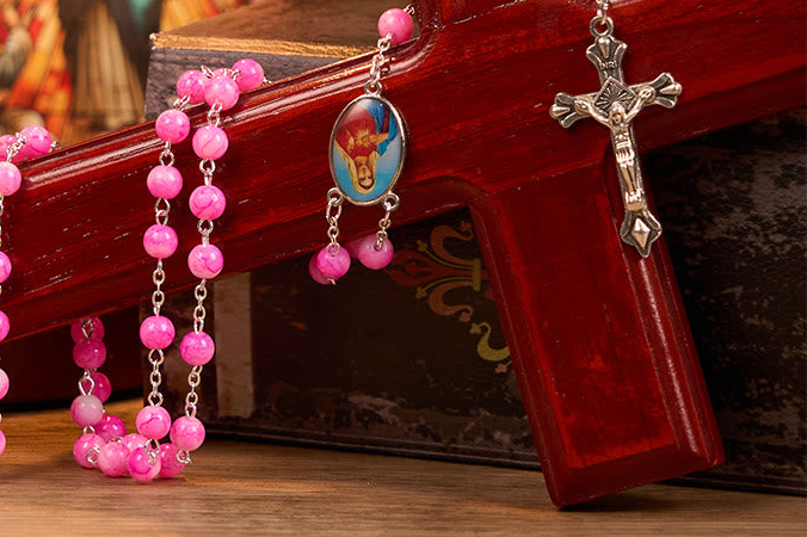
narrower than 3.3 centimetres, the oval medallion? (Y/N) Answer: Y
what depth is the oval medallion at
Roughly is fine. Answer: approximately 50 centimetres
